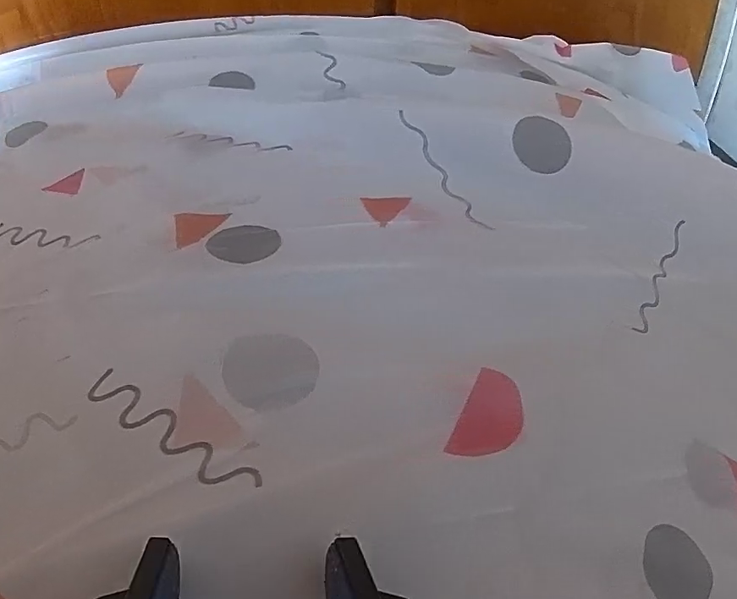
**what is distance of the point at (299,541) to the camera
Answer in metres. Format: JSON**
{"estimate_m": 0.121}

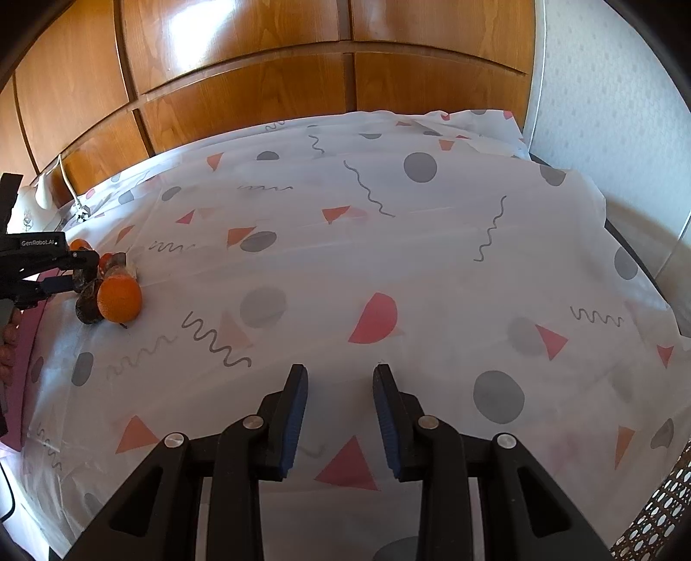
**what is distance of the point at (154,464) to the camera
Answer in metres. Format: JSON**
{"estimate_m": 0.051}

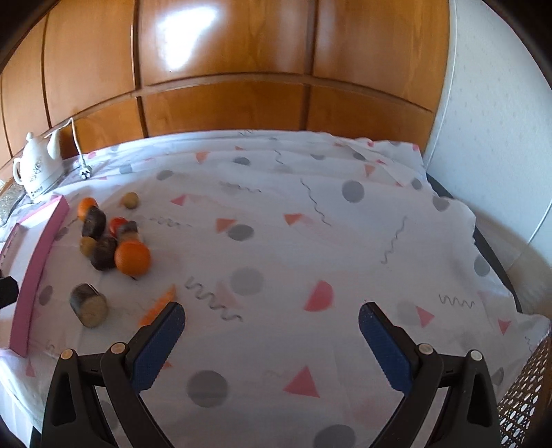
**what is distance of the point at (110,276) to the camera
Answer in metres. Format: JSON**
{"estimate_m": 0.186}

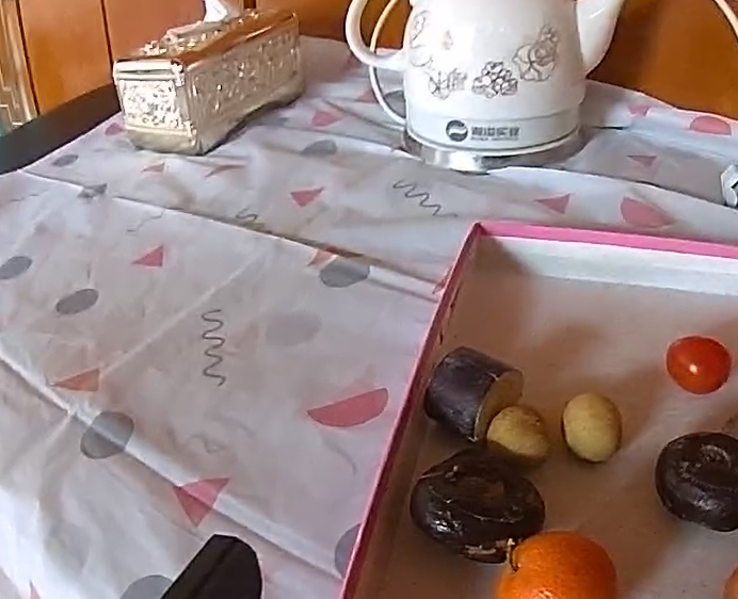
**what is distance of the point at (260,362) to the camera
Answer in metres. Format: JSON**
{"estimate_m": 0.339}

